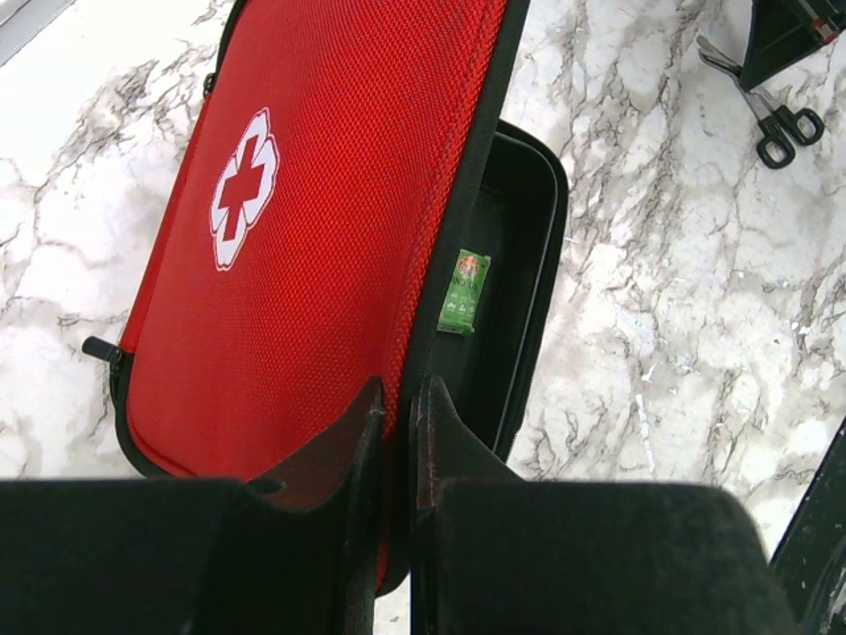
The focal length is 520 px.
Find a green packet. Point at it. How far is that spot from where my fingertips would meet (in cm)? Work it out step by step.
Where the fingertips would meet: pixel (402, 389), depth ≈ 14.9 cm
Green packet: pixel (471, 267), depth ≈ 36.4 cm
Forward = object depth − fingertip depth = 36.4 − 14.9 = 21.5 cm
Right of the fingertips ≈ 3.8 cm
Down from the fingertips ≈ -5.8 cm
Straight-line distance = √(forward² + right² + down²) = √(21.5² + 3.8² + (-5.8)²) = 22.6 cm
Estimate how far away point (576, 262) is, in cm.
42.7
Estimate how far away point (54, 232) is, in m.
0.36
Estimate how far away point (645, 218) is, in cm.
44.3
